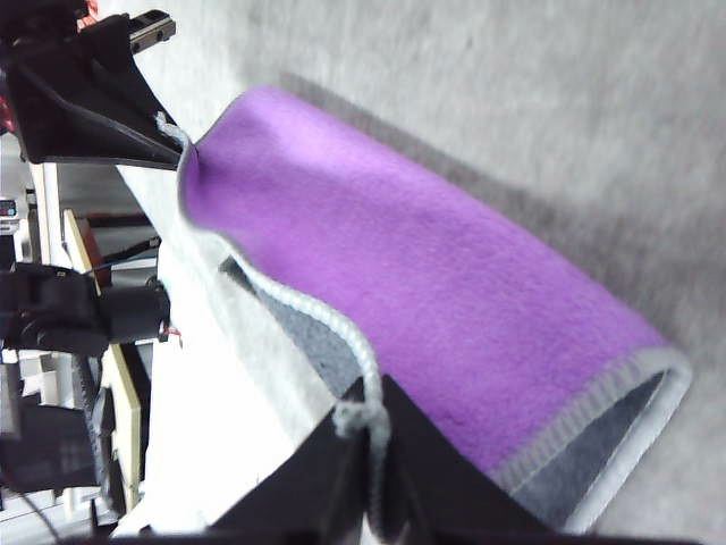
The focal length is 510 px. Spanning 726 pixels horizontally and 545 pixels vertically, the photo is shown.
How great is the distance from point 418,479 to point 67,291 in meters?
0.551

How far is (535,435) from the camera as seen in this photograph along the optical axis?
4.95 inches

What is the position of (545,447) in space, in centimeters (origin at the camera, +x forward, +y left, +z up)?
(12.3, -4.1, -4.2)

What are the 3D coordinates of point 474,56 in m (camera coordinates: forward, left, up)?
(0.177, -0.035, 0.074)

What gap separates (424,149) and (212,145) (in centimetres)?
13.5

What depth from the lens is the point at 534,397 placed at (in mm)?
134

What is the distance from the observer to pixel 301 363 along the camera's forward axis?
30.7cm

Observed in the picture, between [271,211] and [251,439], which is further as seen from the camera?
[251,439]

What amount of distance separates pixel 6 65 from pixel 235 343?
0.754 ft

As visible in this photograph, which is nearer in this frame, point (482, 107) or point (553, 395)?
point (553, 395)

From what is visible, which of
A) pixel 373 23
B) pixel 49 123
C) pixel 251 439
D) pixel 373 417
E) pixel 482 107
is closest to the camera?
pixel 373 417

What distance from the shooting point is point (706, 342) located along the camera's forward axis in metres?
0.126

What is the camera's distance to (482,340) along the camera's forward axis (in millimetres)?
151

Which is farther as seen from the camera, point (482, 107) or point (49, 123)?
point (49, 123)

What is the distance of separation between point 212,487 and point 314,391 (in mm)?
260

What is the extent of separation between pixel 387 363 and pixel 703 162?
0.326 ft

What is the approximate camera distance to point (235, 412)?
1.353ft

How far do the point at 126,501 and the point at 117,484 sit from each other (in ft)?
0.179

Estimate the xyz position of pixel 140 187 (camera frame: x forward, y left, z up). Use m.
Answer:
(0.610, 0.275, 0.098)

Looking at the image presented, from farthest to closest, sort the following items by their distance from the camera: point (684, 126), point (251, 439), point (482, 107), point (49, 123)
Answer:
point (251, 439), point (49, 123), point (482, 107), point (684, 126)

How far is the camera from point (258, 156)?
10.07 inches

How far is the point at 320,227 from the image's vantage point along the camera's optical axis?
21.0 centimetres

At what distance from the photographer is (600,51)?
141mm
